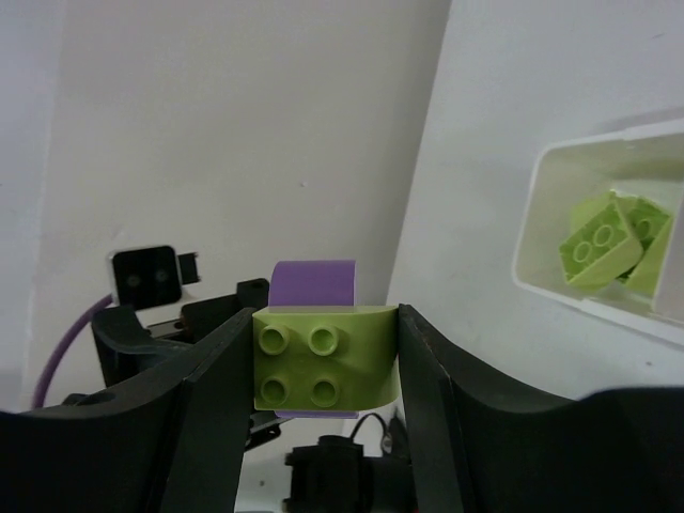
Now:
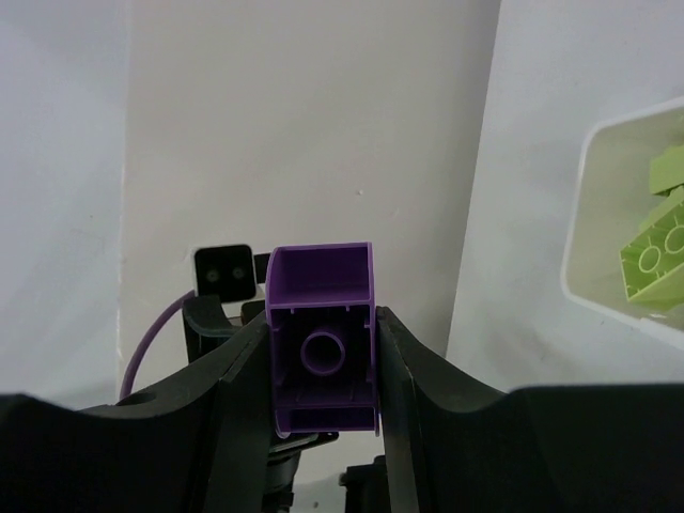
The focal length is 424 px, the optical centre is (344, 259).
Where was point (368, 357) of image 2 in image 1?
moved
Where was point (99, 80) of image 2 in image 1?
[26, 35]
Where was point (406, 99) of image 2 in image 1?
[354, 103]
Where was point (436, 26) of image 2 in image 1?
[386, 38]
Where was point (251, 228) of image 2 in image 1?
[191, 212]
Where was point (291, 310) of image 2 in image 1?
moved
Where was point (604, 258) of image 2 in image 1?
[546, 254]
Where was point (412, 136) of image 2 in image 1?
[357, 138]
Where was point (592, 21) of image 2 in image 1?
[532, 60]
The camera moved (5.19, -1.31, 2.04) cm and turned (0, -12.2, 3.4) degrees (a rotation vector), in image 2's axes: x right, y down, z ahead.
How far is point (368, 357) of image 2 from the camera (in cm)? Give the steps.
Same point in image 1: it moved, so can't triangulate
Depth by eye ≈ 13.0 cm
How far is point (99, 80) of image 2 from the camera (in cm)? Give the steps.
Same point in image 1: (26, 35)
Lens distortion: small
With the camera's turn undone = (26, 35) rotated by (0, 12.2, -3.4) degrees = (139, 77)
Disparity in x = 139 - 99 = 40 px
Pixels from centre = 139 - 344 = -205 px
Depth = (focal length * move right - pixels from centre * move ahead) / disparity = (424 * 5.19 - (-205) * 2.04) / 40 = (2200.56 - (-418.2)) / 40 = 2618.76 / 40 = 65.5 cm
